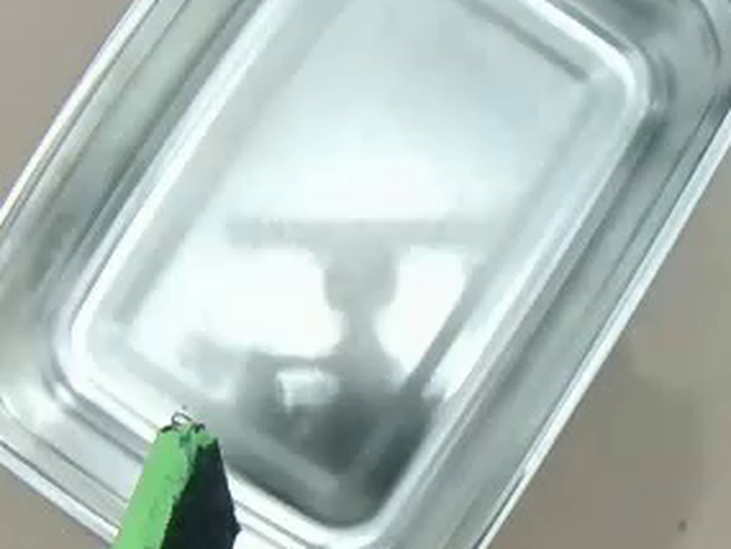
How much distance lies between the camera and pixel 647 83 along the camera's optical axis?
25.4cm

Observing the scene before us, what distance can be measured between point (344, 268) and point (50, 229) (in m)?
0.081

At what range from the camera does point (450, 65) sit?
10.16 inches

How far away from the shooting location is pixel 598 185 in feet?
0.831

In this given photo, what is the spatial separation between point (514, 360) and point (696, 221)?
2.58 inches

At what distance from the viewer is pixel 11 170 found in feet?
0.854

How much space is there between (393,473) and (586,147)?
0.105 metres

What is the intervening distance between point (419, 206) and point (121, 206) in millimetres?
83

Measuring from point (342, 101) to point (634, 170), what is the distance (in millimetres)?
84

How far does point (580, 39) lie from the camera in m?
0.258

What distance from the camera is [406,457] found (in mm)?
248

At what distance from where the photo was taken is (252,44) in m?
0.262

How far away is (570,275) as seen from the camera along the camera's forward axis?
250mm

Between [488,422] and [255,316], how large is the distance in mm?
69

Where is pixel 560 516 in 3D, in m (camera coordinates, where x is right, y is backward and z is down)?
(0.051, -0.244, 0.067)

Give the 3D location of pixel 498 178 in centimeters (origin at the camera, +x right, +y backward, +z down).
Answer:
(3.7, -25.4, -2.7)

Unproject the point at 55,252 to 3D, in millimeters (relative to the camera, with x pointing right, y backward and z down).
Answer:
(-85, -245, -5)

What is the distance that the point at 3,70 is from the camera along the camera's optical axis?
264 mm
